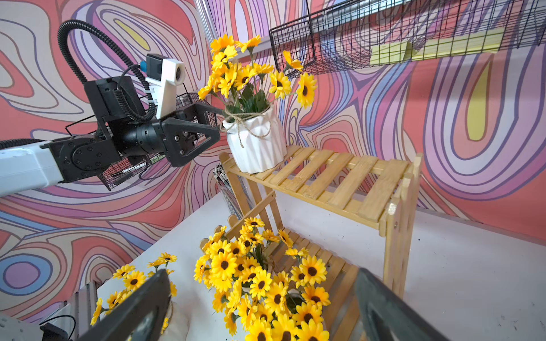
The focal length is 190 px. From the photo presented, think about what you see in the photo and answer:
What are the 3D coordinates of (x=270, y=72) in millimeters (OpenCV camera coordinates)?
(10, -128, 268)

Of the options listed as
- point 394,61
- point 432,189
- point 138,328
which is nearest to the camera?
point 138,328

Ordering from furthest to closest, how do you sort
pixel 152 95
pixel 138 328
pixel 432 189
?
pixel 432 189 > pixel 152 95 > pixel 138 328

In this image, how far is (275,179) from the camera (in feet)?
0.928

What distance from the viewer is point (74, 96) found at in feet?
1.666

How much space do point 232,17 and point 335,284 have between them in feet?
2.663

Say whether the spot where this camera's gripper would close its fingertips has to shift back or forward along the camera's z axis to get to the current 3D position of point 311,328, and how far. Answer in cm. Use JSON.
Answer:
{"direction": "forward", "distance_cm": 11.3}

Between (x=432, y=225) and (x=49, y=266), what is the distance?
1.029 m

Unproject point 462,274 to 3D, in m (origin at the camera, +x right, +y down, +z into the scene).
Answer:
(0.383, 0.187, 0.366)

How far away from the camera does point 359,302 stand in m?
0.092

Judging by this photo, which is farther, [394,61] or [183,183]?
[183,183]

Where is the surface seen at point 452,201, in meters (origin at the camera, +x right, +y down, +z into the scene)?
(0.470, 0.073, 0.473)

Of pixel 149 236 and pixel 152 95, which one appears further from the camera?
pixel 149 236

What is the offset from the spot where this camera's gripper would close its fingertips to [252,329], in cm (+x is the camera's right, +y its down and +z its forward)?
(-1.4, 12.5, 13.0)

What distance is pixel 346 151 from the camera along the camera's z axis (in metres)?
0.616

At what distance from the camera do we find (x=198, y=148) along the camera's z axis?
0.296 m

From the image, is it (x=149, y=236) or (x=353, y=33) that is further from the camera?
(x=149, y=236)

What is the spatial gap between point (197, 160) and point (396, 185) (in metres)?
0.734

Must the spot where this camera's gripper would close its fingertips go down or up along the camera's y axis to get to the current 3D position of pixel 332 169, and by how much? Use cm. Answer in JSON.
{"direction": "up", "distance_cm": 5.2}

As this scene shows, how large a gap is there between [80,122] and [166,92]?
40.9cm

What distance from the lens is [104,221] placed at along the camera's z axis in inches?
24.14

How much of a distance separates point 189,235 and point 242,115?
0.538 m

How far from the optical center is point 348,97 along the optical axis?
1.749ft

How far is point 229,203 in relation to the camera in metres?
0.618

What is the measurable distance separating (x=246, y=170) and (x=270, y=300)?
0.180 metres

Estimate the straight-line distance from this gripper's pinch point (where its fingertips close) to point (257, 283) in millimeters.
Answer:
203

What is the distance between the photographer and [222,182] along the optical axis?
0.580m
